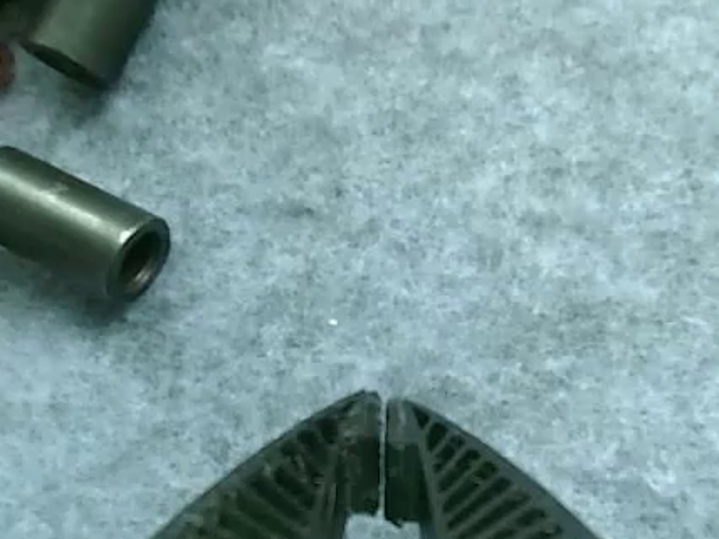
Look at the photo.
Seen from the camera, point (x=187, y=368) lies at a depth of 0.149 m.
The black sleeve at (x=62, y=222) lies at roughly 0.140 m from the camera.
In camera coordinates, point (x=296, y=321) has a depth of 0.146 m.
From the viewpoint, point (x=435, y=198) is farther than point (x=494, y=504) by approximately 0.045 m.
A straight line from point (x=187, y=368) to the black sleeve at (x=62, y=222) would be 0.034 m long.
In camera coordinates, point (x=140, y=242) has a depth of 0.147 m.
The direct distance between point (x=296, y=321) and point (x=625, y=402) works out to 0.063 m.
Seen from the camera, point (x=625, y=402) lies at a depth of 0.131 m.
